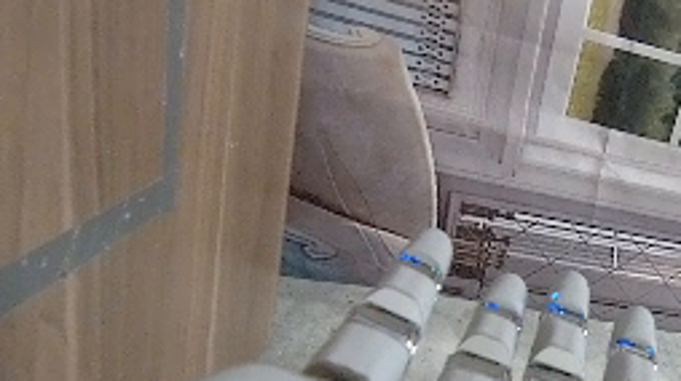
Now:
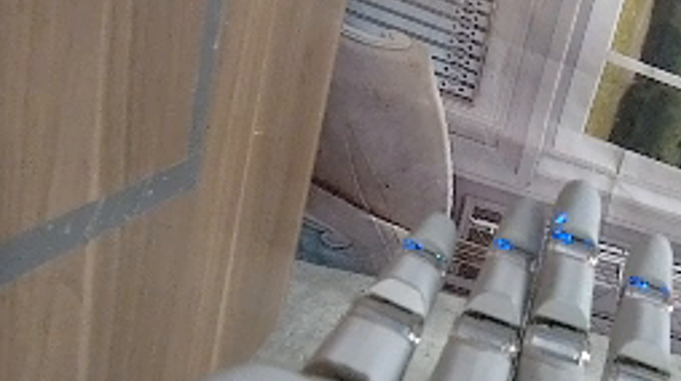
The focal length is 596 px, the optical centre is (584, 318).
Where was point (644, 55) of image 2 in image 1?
[622, 29]
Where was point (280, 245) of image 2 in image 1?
[263, 263]
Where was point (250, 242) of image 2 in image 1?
[233, 261]
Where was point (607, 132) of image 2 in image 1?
[590, 113]
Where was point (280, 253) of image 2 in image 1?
[264, 271]
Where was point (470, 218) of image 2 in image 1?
[458, 215]
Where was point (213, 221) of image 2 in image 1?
[194, 242]
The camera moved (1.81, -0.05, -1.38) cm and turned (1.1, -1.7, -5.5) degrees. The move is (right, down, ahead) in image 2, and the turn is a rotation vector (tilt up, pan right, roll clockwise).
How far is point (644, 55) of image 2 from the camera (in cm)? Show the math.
Same point in image 1: (622, 29)
Lens distortion: small, but non-square pixels can throw off triangulation
Estimated depth ≈ 61.6 cm
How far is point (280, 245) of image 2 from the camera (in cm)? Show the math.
Same point in image 1: (263, 263)
Lens distortion: small
With the camera's turn undone = (263, 263) rotated by (-1.1, 1.7, 5.5) degrees = (292, 246)
Parallax in x = 292 - 280 = 12 px
Pixels from centre = 292 - 584 = -292 px
Depth = (focal length * move right - pixels from centre * move ahead) / parallax = (596 * 1.81 - (-292) * (-1.38)) / 12 = (1078.76 - 402.96) / 12 = 675.8 / 12 = 56.3 cm
